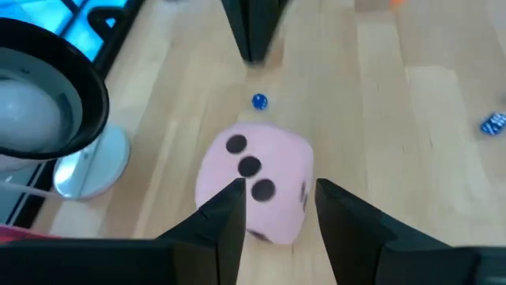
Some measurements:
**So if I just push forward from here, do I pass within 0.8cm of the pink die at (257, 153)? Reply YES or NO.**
NO

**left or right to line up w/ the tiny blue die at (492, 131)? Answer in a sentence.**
From the hand's current position, the tiny blue die at (492, 131) is to the right.

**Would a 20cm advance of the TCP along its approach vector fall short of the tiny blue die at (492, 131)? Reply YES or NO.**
NO

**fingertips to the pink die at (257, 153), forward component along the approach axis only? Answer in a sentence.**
The along-axis distance from the fingertips to the pink die at (257, 153) works out to 8.4cm.

